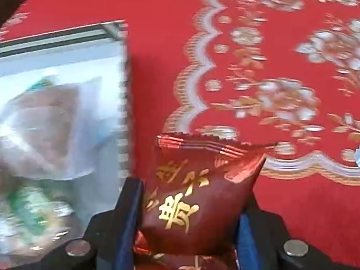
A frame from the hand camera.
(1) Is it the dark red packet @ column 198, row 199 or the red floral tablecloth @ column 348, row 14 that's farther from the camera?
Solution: The red floral tablecloth.
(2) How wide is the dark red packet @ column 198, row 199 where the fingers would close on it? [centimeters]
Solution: 3.4cm.
